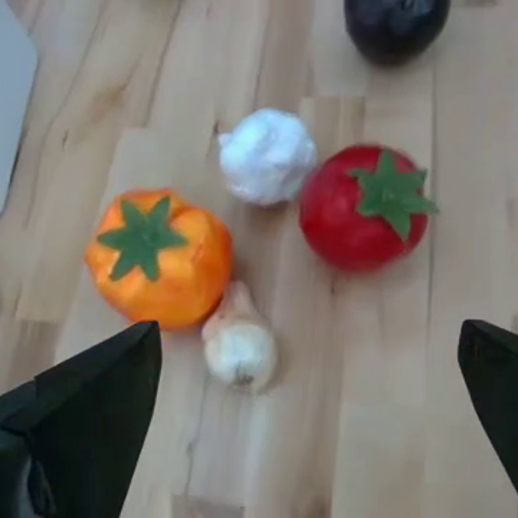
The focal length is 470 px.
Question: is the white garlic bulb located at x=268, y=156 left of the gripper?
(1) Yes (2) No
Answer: 1

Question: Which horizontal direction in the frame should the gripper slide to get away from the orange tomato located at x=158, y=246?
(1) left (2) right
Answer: 2

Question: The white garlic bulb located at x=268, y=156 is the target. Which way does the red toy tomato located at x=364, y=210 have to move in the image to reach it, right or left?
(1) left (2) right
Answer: 1

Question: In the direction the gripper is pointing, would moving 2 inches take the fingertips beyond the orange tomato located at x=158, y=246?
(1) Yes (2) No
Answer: 2

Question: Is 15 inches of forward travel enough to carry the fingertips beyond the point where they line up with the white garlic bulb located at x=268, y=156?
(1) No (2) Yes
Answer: 2

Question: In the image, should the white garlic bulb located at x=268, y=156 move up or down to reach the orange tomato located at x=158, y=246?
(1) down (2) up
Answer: 1

